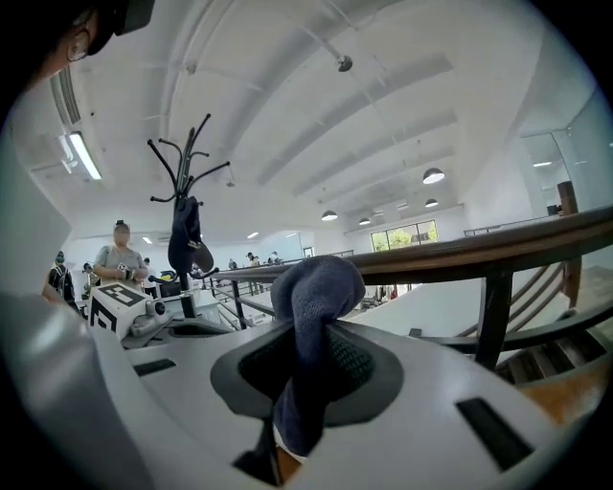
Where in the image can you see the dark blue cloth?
(316, 287)

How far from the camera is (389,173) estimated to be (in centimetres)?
533.2

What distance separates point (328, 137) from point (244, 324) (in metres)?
4.811

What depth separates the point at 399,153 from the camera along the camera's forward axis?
4.189 m

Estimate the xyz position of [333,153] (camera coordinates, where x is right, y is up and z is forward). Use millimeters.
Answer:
(871, 3258, 4393)

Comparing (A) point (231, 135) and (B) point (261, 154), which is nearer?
(A) point (231, 135)

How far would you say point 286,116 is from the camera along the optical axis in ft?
9.051

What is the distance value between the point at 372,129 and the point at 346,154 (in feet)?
4.223

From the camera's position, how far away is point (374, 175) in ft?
18.447

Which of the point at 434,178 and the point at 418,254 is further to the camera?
the point at 434,178

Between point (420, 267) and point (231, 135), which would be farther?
point (231, 135)

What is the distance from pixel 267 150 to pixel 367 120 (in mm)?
2985

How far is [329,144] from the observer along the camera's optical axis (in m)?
3.971

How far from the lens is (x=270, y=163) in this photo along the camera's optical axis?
4420 millimetres

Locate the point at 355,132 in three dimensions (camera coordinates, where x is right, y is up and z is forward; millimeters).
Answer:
(1398, 3427, 3481)

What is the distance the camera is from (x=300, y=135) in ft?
11.390

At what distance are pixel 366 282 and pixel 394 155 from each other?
6.111 meters

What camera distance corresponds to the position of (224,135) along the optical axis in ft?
9.083
